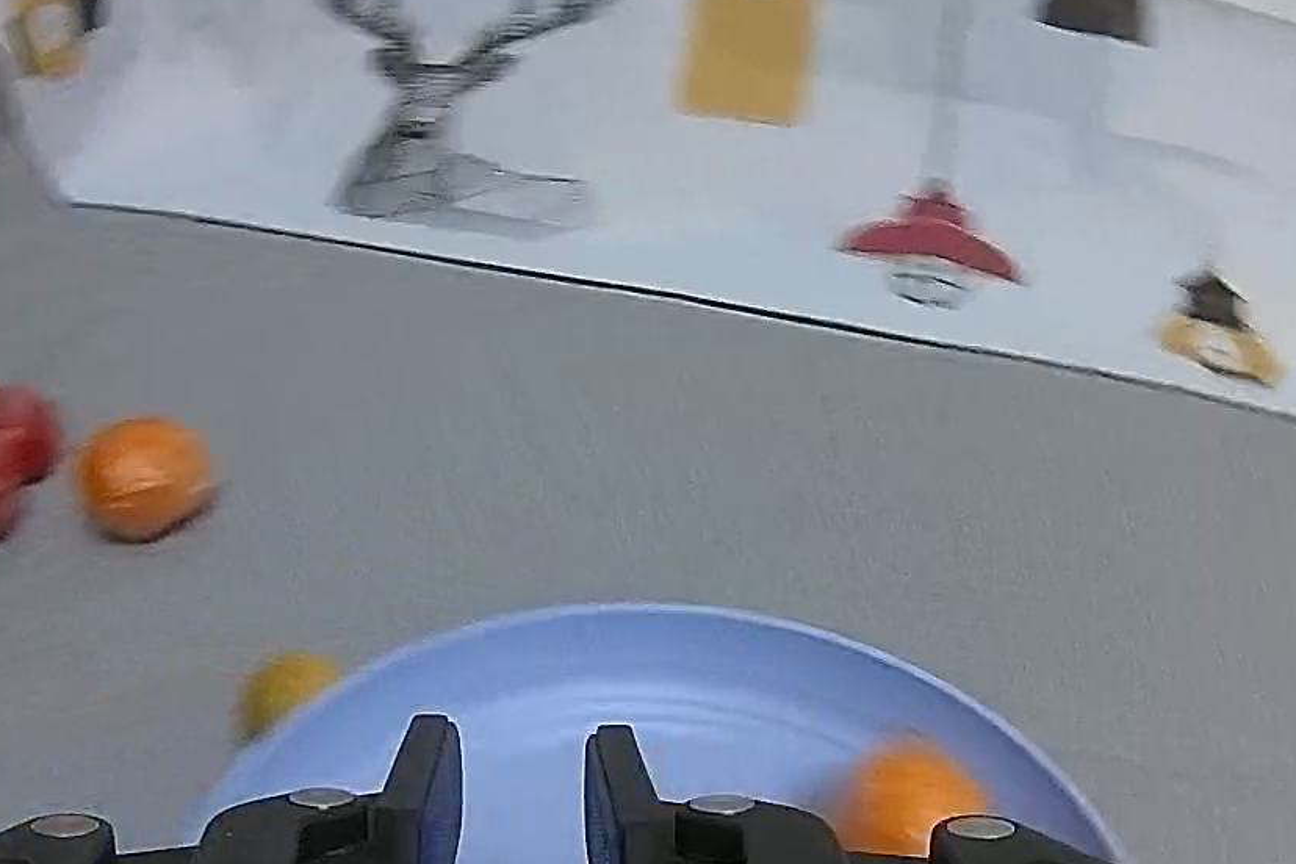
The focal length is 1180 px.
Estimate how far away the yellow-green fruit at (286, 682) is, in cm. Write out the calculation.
Real size ≈ 2.5 cm
Opposite edges: (238, 717), (321, 658)
Apparent size = √((321 - 238)² + (717 - 658)²) = 102 px
Distance from the camera = focal length · real size / apparent size = 1180 · 2.5 / 102 = 28.9 cm
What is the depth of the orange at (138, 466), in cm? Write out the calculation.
Real size ≈ 3.6 cm
Opposite edges: (117, 423), (171, 531)
Apparent size = √((171 - 117)² + (531 - 423)²) = 121 px
Distance from the camera = focal length · real size / apparent size = 1180 · 3.6 / 121 = 35.1 cm
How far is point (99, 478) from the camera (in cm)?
33.2
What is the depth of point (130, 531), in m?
0.337
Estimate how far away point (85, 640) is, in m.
0.308
